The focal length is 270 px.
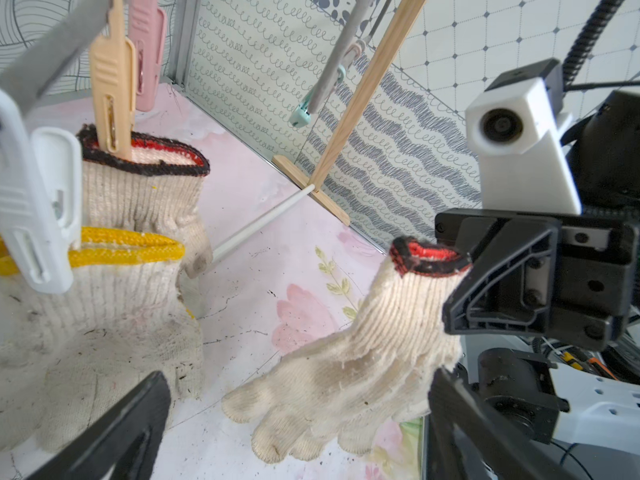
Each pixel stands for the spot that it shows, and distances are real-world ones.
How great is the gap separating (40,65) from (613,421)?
0.481 meters

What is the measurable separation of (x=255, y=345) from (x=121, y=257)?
0.832ft

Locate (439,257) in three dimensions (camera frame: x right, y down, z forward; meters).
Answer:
(0.057, 0.008, 0.136)

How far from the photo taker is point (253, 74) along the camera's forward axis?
0.563 meters

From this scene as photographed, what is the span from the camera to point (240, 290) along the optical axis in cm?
36.6

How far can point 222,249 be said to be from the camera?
1.254ft

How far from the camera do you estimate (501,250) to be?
0.519ft

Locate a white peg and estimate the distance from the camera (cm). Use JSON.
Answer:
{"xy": [32, 199], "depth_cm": 7.2}

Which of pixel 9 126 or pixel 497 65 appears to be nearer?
pixel 9 126

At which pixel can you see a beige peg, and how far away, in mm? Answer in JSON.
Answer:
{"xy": [114, 82], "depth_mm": 112}

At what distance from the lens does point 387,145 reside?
550 millimetres

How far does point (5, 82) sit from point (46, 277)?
0.210ft

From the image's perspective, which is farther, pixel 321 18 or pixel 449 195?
pixel 449 195

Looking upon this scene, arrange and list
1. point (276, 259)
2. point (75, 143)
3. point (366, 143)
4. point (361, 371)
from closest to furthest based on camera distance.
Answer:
point (75, 143) → point (361, 371) → point (276, 259) → point (366, 143)

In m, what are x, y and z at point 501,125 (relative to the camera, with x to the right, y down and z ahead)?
(0.103, -0.061, 0.161)

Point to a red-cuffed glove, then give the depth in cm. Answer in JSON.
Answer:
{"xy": [145, 195], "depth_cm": 15.6}

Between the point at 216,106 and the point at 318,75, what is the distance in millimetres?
272

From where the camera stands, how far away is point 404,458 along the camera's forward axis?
0.356 meters

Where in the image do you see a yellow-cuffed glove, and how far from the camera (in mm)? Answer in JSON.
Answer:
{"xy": [86, 299], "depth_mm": 116}

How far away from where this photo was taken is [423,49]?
0.449 m

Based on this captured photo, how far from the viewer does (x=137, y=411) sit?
0.243ft
